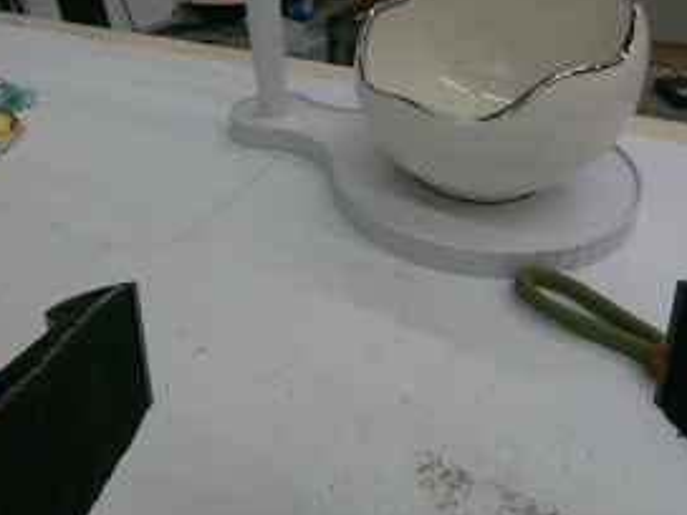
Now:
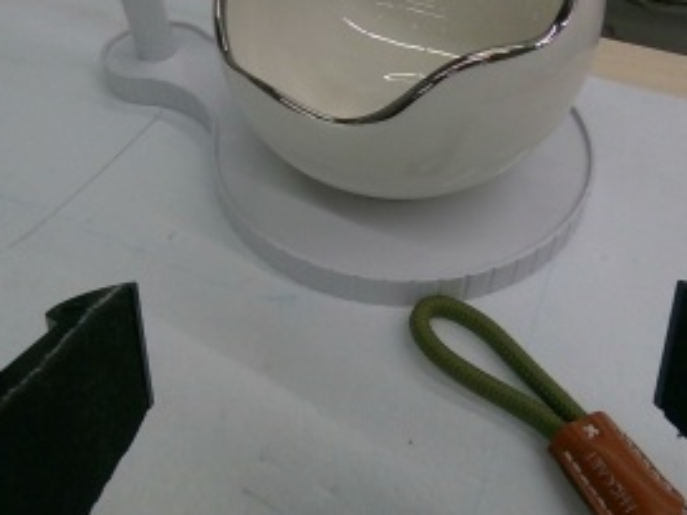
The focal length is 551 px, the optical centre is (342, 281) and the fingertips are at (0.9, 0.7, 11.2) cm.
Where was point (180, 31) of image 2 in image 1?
[290, 99]
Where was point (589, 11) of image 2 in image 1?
[639, 59]
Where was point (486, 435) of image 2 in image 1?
[590, 361]
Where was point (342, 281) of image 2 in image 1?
[457, 255]
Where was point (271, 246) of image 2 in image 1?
[396, 232]
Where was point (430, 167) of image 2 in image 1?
[523, 164]
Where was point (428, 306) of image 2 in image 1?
[528, 274]
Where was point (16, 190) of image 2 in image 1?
[171, 205]
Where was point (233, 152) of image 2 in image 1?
[349, 173]
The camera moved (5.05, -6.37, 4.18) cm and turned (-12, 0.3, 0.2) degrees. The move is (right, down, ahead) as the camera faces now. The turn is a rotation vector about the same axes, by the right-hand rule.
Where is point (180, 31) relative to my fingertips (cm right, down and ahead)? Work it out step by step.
In image 1: (290, 99)
Lens distortion: small
Without the rotation = (290, 99) rotated by (12, -0.3, -0.2) degrees = (281, -41)
Disparity in x = 281 - 180 = 101 px
Pixels from centre = 281 - 342 = -61 px
Depth = (focal length · move right - pixels from centre · move ahead) / disparity = (551 · 5.05 - (-61) · 4.18) / 101 = (2782.55 - (-254.98)) / 101 = 3037.53 / 101 = 30.1 cm
Right of the camera ≈ -8.9 cm
Down from the camera ≈ -13.8 cm
From the fingertips = (right, down, depth) - fingertips = (-8.9, -13.8, 30.1) - (0.9, 0.7, 11.2) = (-9.8, -14.5, 18.9) cm
Between the fingers? no
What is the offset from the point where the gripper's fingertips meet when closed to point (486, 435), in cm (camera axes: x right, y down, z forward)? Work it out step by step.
In image 1: (590, 361)
Lens distortion: small
Without the rotation = (590, 361) rotated by (12, -0.3, -0.2) degrees = (585, 244)
Disparity in y = 244 - 435 = -191 px
Pixels from centre = 244 - 281 = -37 px
Depth = (focal length · move down - pixels from centre · move ahead) / disparity = (551 · (-6.37) - (-37) · 4.18) / (-191) = (-3509.87 - (-154.66)) / (-191) = -3355.21 / (-191) = 17.6 cm
Right of the camera = (x - centre x) · depth / focal length = (486 - 342) · 17.6 / 551 = 4.6 cm
Down from the camera = (y - centre y) · depth / focal length = (435 - 281) · 17.6 / 551 = 4.9 cm
From the fingertips = (right, down, depth) - fingertips = (4.6, 4.9, 17.6) - (0.9, 0.7, 11.2) = (3.7, 4.2, 6.4) cm
Between the fingers? no
